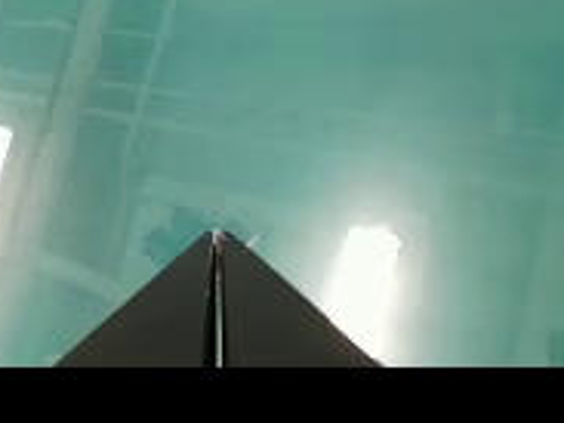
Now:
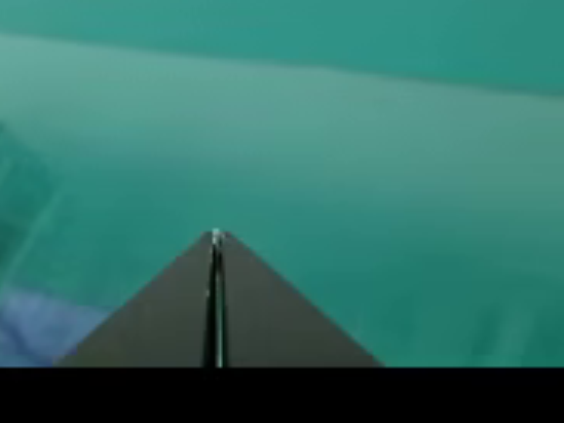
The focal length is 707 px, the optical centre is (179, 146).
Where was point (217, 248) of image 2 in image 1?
on the gripper
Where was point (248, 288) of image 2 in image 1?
on the gripper
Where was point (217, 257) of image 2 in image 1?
on the gripper
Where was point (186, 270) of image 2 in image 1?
on the gripper
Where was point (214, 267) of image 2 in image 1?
on the gripper
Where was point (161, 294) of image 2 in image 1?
on the gripper
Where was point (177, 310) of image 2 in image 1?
on the gripper
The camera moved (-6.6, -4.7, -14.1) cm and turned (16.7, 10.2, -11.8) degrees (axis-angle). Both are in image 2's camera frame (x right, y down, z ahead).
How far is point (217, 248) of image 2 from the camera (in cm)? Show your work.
Same point in image 1: it moves with the camera, so can't triangulate
Depth by eye ≈ 15.8 cm
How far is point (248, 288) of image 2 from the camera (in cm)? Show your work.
Same point in image 1: it moves with the camera, so can't triangulate
Depth by eye ≈ 13.6 cm
